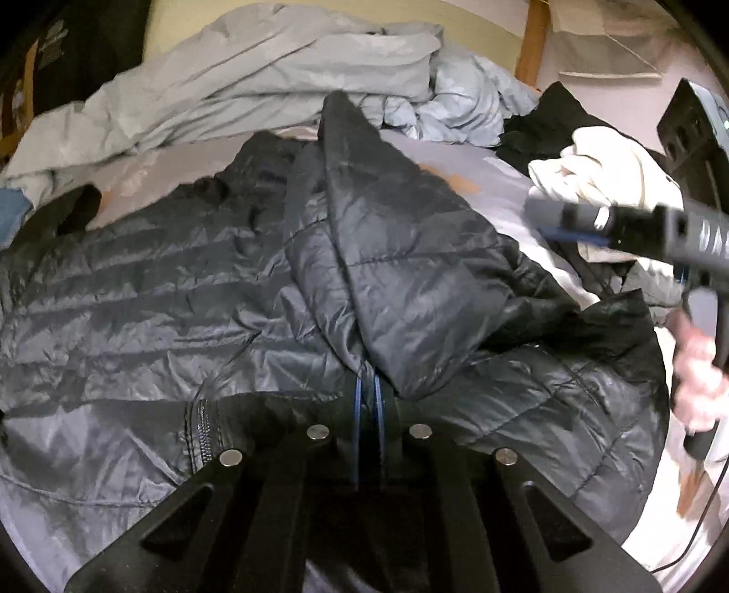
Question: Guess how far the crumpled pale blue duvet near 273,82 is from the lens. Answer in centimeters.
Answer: About 42.4 centimeters.

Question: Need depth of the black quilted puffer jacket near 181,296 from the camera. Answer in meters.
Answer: Roughly 0.139 meters from the viewpoint.

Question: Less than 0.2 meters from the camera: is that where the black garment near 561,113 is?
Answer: no

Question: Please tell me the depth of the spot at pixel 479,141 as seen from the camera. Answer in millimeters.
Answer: Its depth is about 689 millimeters.

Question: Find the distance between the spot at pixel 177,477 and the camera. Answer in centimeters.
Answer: Estimated at 6.9 centimeters.

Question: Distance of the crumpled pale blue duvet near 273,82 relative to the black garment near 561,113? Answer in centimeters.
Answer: Straight line: 75.4 centimeters.

